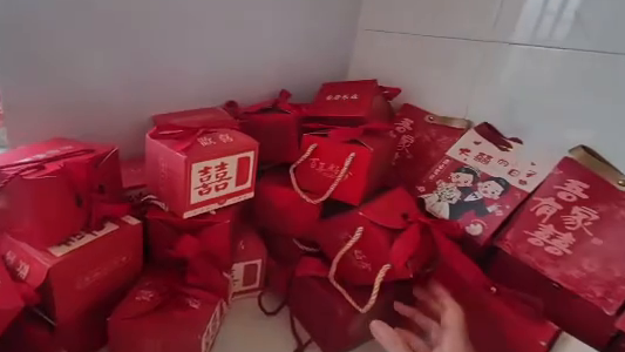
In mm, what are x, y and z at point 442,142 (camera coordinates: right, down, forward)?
(179, -63, 528)

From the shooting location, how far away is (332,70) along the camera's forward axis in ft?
2.066

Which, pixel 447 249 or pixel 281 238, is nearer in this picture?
pixel 447 249

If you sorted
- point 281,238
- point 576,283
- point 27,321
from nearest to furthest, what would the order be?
point 27,321
point 576,283
point 281,238

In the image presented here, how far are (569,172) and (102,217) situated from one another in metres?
0.488

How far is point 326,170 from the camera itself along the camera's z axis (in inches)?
18.46

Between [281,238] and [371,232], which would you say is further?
[281,238]

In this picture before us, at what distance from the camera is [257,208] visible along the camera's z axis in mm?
558

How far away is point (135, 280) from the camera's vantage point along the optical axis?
45.6 cm

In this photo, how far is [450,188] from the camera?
499 millimetres

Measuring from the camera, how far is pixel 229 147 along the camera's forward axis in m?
0.397

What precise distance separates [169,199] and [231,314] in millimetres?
245

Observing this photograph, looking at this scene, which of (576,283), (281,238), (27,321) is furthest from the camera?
(281,238)

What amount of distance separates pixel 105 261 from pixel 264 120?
26.5 cm

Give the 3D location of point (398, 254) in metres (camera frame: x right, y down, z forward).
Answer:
(0.082, 0.096, 0.412)

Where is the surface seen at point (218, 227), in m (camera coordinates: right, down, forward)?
(-0.099, 0.068, 0.417)

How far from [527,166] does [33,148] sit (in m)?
0.539

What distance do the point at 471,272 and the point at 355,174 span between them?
6.38 inches

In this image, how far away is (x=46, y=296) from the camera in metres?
0.359

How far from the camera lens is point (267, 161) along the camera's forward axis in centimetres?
51.7

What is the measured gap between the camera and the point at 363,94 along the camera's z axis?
513 millimetres

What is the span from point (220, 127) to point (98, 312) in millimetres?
278
